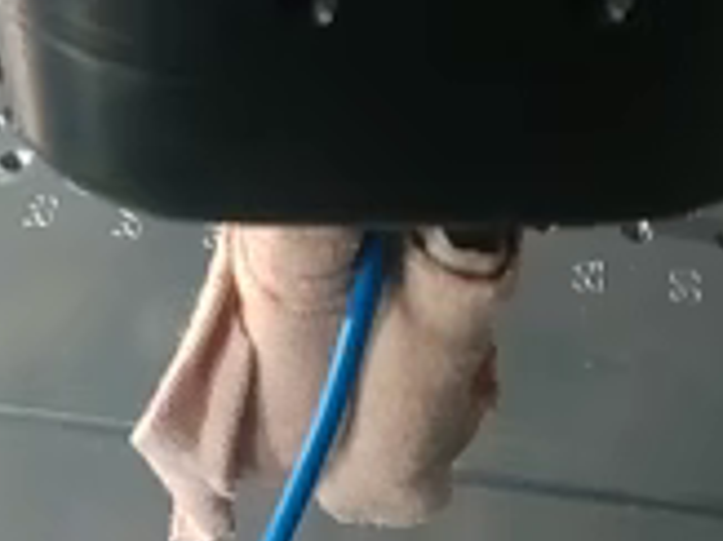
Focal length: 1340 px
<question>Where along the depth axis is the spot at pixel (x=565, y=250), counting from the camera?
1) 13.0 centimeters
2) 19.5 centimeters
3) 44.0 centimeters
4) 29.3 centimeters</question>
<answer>4)</answer>
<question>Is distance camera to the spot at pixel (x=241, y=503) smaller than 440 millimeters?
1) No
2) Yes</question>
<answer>2)</answer>
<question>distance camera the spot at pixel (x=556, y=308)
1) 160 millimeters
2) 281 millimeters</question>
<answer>2)</answer>
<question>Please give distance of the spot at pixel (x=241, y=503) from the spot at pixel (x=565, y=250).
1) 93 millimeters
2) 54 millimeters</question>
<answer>1)</answer>
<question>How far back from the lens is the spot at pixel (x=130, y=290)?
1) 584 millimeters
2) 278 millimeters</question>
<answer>2)</answer>
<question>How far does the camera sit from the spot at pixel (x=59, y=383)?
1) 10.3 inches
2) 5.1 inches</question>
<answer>1)</answer>
